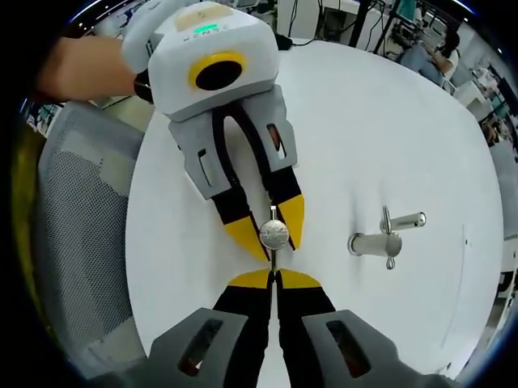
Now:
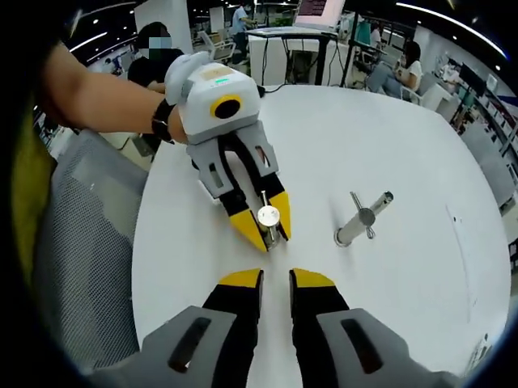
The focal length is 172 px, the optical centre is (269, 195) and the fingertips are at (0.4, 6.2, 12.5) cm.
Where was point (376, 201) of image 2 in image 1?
[404, 216]
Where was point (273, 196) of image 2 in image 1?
[285, 200]
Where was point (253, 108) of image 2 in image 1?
[266, 71]
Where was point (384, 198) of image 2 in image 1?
[415, 219]
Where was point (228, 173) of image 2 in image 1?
[225, 164]
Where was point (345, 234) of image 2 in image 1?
[361, 246]
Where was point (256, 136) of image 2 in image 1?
[270, 108]
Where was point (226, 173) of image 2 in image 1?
[221, 164]
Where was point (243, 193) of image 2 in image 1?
[244, 192]
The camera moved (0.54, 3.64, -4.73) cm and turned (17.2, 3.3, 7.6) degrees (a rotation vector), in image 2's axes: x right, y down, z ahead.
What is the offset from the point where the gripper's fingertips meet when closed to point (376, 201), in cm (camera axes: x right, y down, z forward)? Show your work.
Match in image 1: (404, 216)
Lens distortion: large, but it mostly cancels out here
Corrected for the turn = (404, 216) rotated by (-17.2, -3.3, -7.6) degrees = (402, 251)
Shift in y = 251 − 201 = 50 px
Pixels from centre = 251 − 195 = 56 px
Depth = (focal length × move down − pixels from centre × move ahead) / shift = (172 × 3.64 − 56 × (-4.73)) / 50 = (626.08 − (-264.88)) / 50 = 890.96 / 50 = 17.8 cm
Right of the camera ≈ 12.8 cm
Down from the camera ≈ 0.7 cm
Offset = (right, down, depth) − fingertips = (12.8, 0.7, 17.8) − (0.4, 6.2, 12.5) = (12.4, -5.5, 5.3) cm
Is that point where the fingertips would close? no
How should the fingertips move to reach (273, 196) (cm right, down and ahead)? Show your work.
Match in image 1: (285, 200)
Lens distortion: small
Corrected for the turn = (285, 200) rotated by (-17.2, -3.3, -7.6) degrees = (280, 252)
Shift in y = 252 − 196 = 56 px
Pixels from centre = 252 − 195 = 57 px
Depth = (focal length × move down − pixels from centre × move ahead) / shift = (172 × 3.64 − 57 × (-4.73)) / 56 = (626.08 − (-269.61)) / 56 = 895.69 / 56 = 16.0 cm
Right of the camera = (x − centre x) × depth / focal length = (273 − 269) × 16.0 / 172 = 0.4 cm
Down from the camera = (y − centre y) × depth / focal length = (196 − 195) × 16.0 / 172 = 0.1 cm
Offset = (right, down, depth) − fingertips = (0.4, 0.1, 16.0) − (0.4, 6.2, 12.5) = (0.0, -6.1, 3.5) cm
Is that point where the fingertips would close? no
